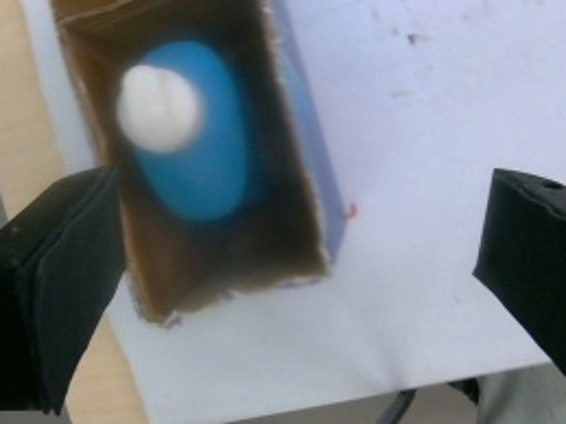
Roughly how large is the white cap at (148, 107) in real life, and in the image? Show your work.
True size ≈ 3.2 cm
Endpoints: (119, 100), (200, 120)
Size in the image = √((200 - 119)² + (120 - 100)²) = 83 px
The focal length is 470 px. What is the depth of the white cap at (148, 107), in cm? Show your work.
Depth = focal length × true size / size in the image = 470 × 3.2 / 83 = 18.1 cm
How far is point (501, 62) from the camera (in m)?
0.34
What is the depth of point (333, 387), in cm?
37.3
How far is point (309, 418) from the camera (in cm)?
105.5
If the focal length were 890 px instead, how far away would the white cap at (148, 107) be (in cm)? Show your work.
Depth = focal length × true size / size in the image = 890 × 3.2 / 83 = 34.3 cm
